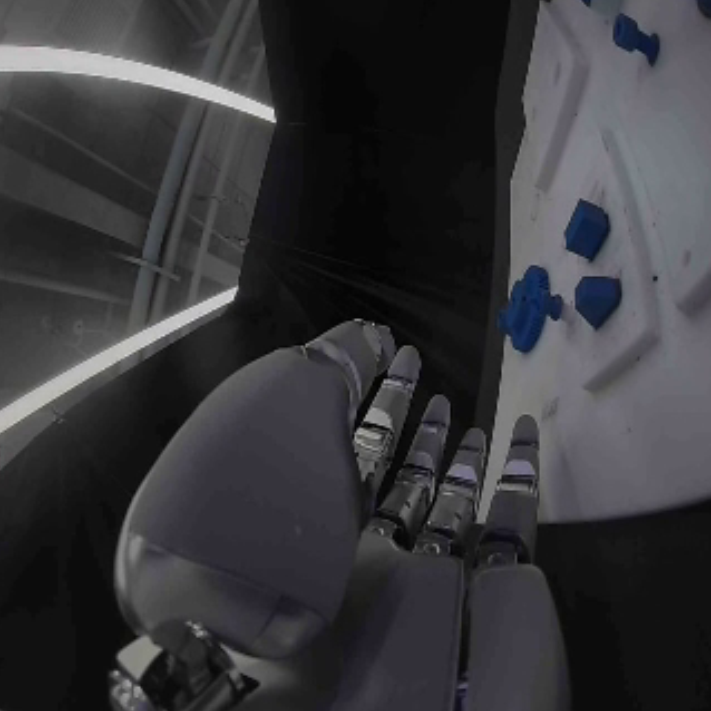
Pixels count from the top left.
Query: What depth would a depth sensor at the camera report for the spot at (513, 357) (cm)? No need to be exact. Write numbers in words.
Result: twenty-six centimetres
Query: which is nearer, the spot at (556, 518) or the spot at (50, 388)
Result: the spot at (556, 518)
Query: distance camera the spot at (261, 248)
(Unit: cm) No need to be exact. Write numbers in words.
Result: one hundred sixty centimetres
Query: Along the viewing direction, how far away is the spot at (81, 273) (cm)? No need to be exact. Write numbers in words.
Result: one hundred fifty-six centimetres
